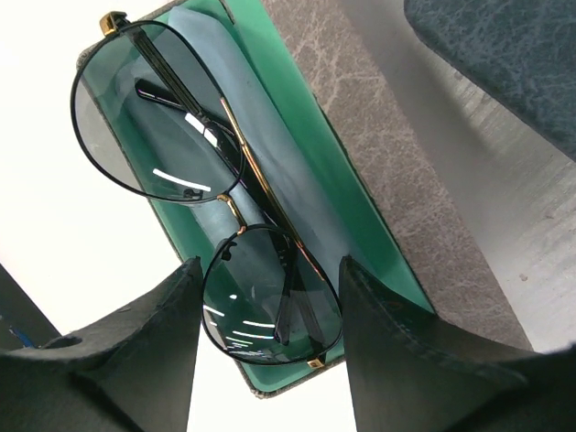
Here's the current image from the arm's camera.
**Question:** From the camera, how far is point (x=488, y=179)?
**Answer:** 5.6 inches.

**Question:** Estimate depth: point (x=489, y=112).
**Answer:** 5.3 inches.

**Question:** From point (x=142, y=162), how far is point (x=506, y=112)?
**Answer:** 4.9 inches.

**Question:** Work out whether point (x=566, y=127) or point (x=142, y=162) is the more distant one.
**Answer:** Point (x=142, y=162).

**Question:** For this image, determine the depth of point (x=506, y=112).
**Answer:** 5.2 inches.

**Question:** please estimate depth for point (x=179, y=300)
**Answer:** 3.9 inches.

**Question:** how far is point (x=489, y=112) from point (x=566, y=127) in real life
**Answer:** 1.5 inches.

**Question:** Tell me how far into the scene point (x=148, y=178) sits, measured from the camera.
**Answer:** 5.5 inches.

